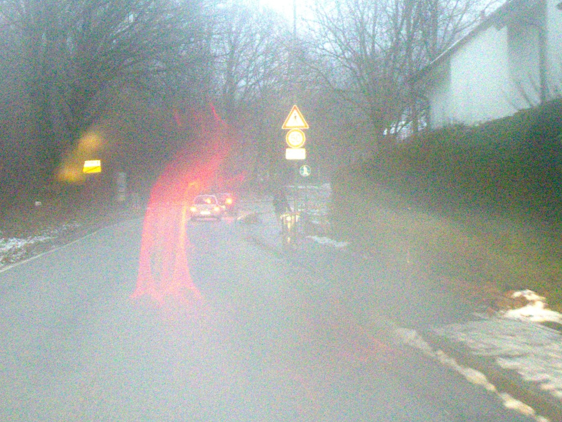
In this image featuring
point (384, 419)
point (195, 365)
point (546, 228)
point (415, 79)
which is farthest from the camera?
point (415, 79)

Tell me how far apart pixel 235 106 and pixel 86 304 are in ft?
80.4

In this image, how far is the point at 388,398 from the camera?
10.4 meters

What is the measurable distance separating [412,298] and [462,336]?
15.0 feet

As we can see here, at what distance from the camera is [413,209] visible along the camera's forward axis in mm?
24332

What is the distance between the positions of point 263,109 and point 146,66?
81.2ft

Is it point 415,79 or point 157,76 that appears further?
point 157,76

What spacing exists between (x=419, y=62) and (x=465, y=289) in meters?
29.2

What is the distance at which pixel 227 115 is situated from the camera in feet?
141

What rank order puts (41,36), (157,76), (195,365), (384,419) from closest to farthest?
1. (384,419)
2. (195,365)
3. (41,36)
4. (157,76)

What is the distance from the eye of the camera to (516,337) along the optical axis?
42.6ft

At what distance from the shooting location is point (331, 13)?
140 feet

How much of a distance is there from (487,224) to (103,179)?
2003 inches

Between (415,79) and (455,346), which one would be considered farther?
(415,79)

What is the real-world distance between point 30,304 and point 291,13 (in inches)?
1008

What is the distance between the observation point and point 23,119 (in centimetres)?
4854

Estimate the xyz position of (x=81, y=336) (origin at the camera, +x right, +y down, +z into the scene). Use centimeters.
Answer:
(-211, 132, 1454)

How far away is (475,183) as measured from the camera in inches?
721

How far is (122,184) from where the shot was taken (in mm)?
67567

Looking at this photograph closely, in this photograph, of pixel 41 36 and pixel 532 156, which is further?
pixel 41 36

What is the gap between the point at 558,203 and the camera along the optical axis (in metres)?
14.5

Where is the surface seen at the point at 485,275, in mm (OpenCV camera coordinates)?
(2719, 857, 18345)

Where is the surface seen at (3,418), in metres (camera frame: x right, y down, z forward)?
(-1.89, 1.41, 9.34)
